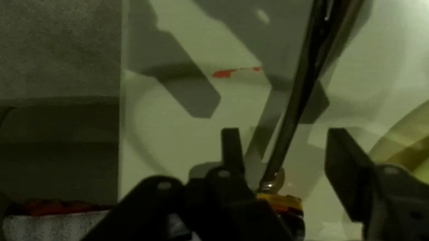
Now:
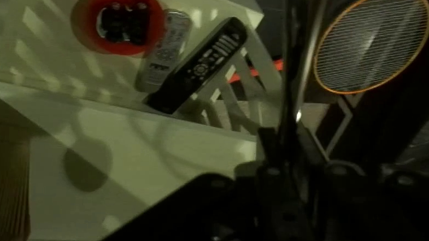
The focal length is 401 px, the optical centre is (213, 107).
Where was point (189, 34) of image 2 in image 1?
out of view
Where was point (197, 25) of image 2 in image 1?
out of view
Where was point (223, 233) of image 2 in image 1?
on the gripper
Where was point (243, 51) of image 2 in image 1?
out of view
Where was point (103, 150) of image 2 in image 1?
out of view
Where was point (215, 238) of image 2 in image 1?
on the gripper
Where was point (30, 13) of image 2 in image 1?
out of view
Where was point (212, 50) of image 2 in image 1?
out of view
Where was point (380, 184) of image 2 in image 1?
on the gripper
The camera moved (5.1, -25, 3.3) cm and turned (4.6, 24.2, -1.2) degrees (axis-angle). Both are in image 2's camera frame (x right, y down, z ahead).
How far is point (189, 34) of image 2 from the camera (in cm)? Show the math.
Match in image 1: out of view, so can't triangulate
Depth ≈ 69.0 cm
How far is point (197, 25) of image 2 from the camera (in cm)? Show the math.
Match in image 1: out of view, so can't triangulate
Depth ≈ 68.9 cm
